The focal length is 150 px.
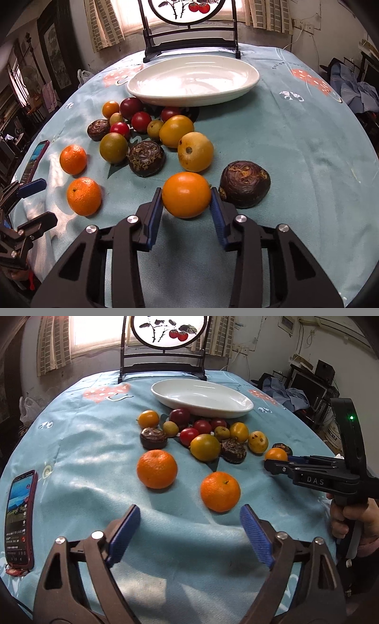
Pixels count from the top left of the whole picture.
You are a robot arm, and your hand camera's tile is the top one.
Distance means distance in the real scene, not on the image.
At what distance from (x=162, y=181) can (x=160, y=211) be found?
48 mm

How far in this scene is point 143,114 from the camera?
0.194 m

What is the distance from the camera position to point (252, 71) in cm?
23.4

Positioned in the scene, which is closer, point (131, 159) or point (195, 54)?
point (131, 159)

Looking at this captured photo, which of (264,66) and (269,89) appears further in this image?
(264,66)

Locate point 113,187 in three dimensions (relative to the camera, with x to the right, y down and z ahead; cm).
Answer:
(-8.7, 3.8, 15.1)

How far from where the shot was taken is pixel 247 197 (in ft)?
0.351

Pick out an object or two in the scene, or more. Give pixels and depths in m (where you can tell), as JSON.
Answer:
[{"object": "small round fruit", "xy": [186, 194], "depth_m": 0.103}, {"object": "blue tablecloth", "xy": [296, 147], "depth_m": 0.148}, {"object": "dark water chestnut", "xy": [245, 183]}, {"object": "white plate", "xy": [251, 78]}]

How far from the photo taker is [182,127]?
15.6 centimetres

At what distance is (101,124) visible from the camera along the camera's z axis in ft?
0.690

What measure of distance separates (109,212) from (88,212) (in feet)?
0.080

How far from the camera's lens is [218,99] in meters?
0.178

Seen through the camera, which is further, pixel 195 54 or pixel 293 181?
pixel 195 54

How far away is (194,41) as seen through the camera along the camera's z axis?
43.3cm

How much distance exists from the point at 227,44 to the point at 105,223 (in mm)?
608

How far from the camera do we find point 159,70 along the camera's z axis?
31.5 centimetres

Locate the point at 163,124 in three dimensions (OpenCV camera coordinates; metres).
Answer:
(-0.030, -0.038, 0.180)

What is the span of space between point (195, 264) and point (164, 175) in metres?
0.095
